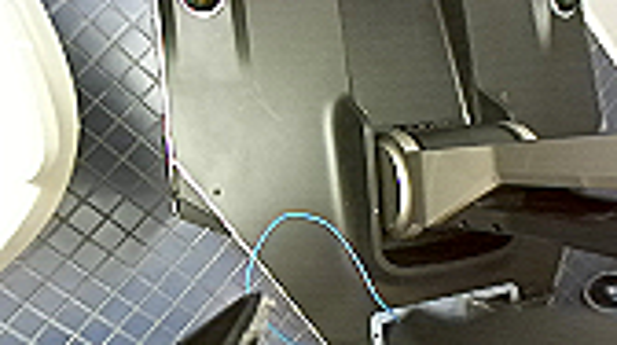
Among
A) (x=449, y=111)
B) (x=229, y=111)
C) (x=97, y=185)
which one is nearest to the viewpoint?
(x=229, y=111)

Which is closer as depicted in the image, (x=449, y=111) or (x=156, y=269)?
(x=449, y=111)

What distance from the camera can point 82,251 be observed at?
62.1cm

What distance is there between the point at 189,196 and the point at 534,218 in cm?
32.9

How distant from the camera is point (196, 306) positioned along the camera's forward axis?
0.675 metres

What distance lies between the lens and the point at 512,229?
0.823ft

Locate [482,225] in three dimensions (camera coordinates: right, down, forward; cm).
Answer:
(14.9, 3.7, 27.4)

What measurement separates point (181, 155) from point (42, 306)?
499mm

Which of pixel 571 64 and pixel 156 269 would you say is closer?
pixel 571 64

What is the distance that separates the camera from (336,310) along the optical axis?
395 mm

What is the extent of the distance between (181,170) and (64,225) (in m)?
0.409

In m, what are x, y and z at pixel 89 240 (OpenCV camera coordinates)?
(-0.406, 0.112, 0.623)

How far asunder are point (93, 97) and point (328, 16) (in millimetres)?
471

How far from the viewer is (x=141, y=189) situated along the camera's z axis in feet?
2.102

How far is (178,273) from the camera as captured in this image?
2.178 ft

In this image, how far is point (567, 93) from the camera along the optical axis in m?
0.503

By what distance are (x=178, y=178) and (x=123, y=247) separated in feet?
1.195

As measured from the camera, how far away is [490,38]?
0.477 m

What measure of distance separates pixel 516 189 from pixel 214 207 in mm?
290

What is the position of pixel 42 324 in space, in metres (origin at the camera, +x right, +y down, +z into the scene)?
(-0.487, 0.267, 0.609)

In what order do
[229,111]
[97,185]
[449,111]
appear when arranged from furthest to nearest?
[97,185] → [449,111] → [229,111]

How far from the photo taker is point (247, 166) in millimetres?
382
